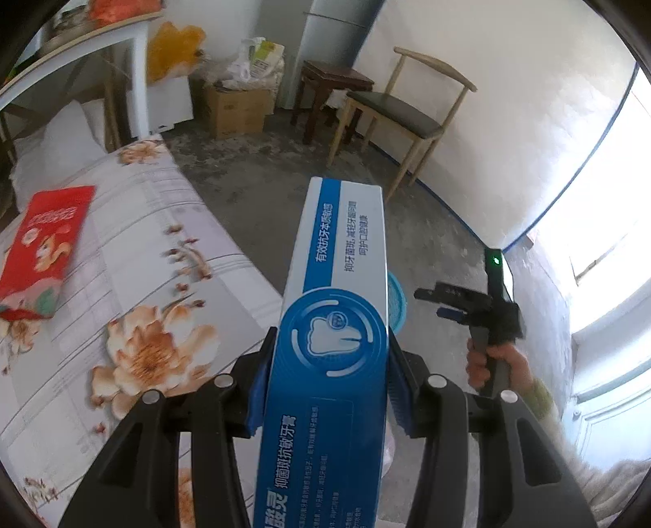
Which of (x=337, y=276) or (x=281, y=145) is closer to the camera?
(x=337, y=276)

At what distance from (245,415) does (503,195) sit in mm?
1392

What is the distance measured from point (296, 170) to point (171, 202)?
935 millimetres

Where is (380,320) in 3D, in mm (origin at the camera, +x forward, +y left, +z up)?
(106, -24, -25)

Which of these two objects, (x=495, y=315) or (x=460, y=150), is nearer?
(x=495, y=315)

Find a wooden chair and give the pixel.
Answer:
[403, 117]

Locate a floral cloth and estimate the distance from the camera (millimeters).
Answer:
(133, 284), 186 millimeters

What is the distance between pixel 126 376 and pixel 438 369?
85.1 centimetres

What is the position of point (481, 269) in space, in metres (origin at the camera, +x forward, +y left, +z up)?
(1.102, -0.795, -0.022)

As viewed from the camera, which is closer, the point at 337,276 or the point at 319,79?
the point at 337,276

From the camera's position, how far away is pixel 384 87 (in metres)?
1.183

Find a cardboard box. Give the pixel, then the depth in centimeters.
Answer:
[236,111], 104.6 centimeters

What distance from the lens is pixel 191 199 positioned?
27.8cm

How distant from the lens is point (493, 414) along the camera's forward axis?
59 millimetres

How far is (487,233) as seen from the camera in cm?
117.8

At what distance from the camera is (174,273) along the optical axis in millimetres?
205

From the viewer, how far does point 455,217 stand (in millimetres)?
1285

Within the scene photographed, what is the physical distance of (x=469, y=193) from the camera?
115.7 cm

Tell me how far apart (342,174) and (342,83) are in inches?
18.76

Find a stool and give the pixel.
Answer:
(337, 74)

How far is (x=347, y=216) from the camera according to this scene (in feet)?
0.467

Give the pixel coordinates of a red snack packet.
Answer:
(43,243)
